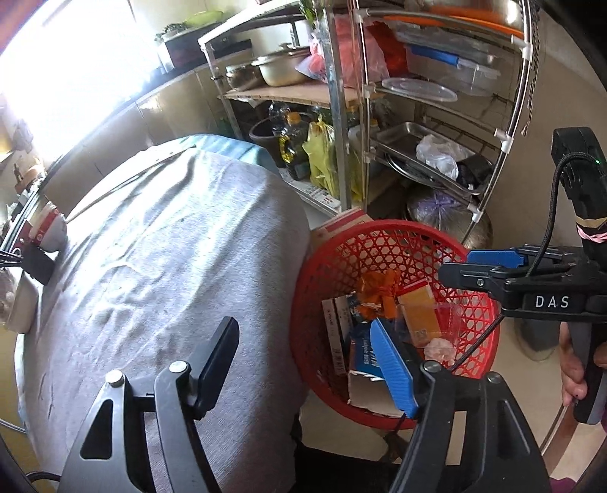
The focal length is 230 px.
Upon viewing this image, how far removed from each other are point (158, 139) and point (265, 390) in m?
1.593

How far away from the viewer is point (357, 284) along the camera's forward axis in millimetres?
337

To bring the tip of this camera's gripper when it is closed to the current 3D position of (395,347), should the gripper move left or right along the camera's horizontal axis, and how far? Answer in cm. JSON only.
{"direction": "right", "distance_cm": 4.0}

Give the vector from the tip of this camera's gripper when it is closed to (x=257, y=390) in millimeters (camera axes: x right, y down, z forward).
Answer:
(-34, 62, 21)

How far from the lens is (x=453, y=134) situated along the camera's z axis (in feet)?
1.945

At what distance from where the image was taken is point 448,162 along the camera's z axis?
40.5 cm

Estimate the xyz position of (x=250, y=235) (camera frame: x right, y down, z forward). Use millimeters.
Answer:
(-52, -24, 226)

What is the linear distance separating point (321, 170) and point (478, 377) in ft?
2.236

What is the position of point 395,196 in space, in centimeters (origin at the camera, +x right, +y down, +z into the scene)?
(37.3, -25.9, 86.5)

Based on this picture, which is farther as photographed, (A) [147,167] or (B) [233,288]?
(A) [147,167]

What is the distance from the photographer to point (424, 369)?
7.0cm

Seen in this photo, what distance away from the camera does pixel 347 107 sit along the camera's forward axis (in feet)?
1.495

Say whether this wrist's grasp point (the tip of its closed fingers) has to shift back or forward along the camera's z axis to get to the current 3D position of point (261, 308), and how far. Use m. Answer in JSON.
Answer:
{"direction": "forward", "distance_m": 0.054}

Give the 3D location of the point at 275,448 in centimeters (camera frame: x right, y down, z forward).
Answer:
(-2.2, 15.1, 14.1)

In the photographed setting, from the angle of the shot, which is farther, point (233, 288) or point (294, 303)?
point (294, 303)

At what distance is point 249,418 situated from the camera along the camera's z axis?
5.53 inches

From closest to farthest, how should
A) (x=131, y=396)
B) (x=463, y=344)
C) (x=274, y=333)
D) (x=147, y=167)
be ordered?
(x=131, y=396)
(x=274, y=333)
(x=463, y=344)
(x=147, y=167)

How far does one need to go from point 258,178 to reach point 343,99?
341 millimetres

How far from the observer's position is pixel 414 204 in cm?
66.2

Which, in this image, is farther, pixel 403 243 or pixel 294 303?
pixel 403 243

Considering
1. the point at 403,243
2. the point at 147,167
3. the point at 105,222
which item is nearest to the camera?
the point at 403,243

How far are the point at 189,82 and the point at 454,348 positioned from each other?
1.720m

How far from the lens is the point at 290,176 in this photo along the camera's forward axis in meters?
0.932

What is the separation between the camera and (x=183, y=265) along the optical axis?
23.1 cm

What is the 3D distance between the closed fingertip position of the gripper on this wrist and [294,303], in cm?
10.9

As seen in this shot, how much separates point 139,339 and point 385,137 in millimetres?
657

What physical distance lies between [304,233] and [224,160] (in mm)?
169
